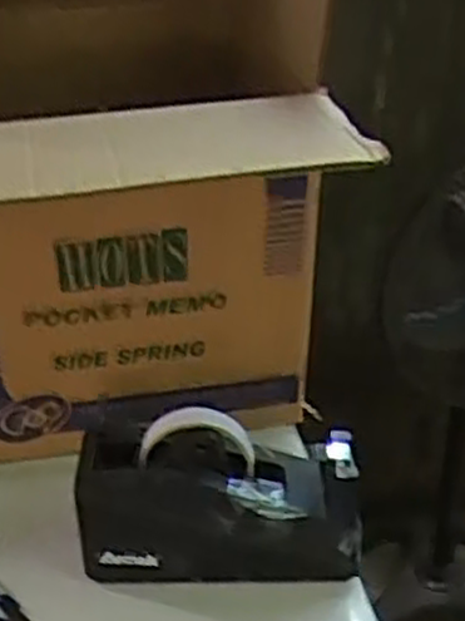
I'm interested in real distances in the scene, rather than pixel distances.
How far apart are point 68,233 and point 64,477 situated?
0.201m

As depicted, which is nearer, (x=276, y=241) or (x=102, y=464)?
(x=102, y=464)

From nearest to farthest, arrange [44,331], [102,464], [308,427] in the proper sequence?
[102,464]
[44,331]
[308,427]

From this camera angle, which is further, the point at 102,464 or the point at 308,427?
the point at 308,427

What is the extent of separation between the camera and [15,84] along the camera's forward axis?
1017 mm

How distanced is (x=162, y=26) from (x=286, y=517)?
0.511m

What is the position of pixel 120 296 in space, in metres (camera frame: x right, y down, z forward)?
(-0.089, -0.010, 0.759)

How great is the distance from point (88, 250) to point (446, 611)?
125.9 centimetres

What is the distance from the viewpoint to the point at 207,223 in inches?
28.63

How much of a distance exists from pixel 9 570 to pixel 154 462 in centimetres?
14.0

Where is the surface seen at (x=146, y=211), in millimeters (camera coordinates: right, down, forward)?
(-64, -71, 708)

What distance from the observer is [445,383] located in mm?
1503

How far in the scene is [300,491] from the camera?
68.4cm

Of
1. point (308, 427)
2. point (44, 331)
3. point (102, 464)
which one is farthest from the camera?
point (308, 427)

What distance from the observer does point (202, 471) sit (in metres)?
0.657

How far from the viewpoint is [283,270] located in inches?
30.76

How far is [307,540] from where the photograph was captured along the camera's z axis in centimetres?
66.2

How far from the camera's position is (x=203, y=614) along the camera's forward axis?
648 mm

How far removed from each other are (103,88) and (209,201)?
13.75 inches

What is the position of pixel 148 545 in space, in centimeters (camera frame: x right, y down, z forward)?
(-5.9, 16.6, 65.8)

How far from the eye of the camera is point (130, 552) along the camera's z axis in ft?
2.175

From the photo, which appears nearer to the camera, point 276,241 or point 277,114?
point 277,114
